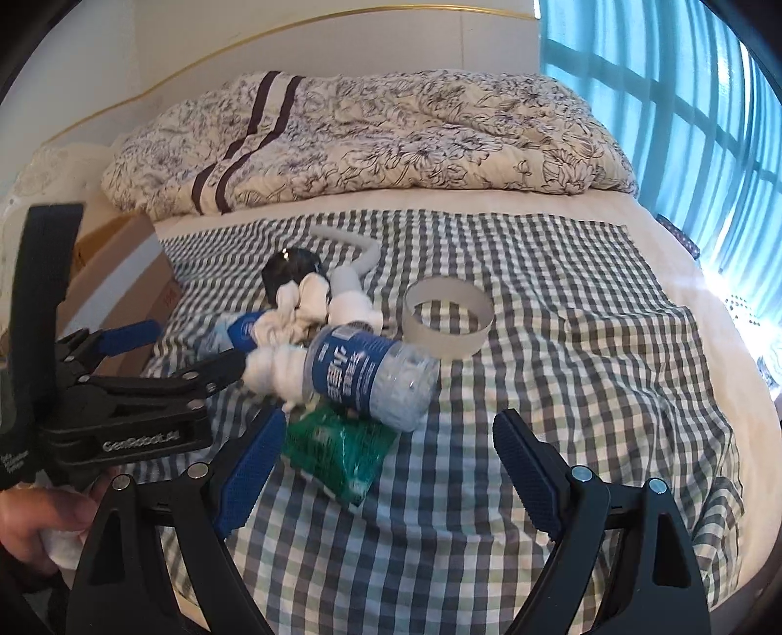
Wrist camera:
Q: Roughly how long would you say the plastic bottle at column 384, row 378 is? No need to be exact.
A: around 4 inches
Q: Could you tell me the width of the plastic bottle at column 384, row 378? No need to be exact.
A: Probably around 2 inches.
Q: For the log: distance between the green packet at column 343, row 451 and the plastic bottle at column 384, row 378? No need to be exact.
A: Looks like 2 inches.
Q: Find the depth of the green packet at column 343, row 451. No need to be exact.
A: It's about 7 inches away.
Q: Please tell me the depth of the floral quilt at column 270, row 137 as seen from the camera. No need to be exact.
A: The camera is 27 inches from the floral quilt at column 270, row 137.
